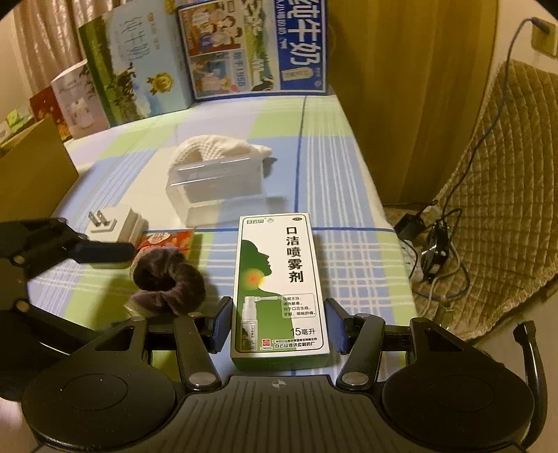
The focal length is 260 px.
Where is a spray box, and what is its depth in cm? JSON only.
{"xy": [279, 331], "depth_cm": 12.6}
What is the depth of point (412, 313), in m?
0.17
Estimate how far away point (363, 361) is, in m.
0.07
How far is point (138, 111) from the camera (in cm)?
44.8
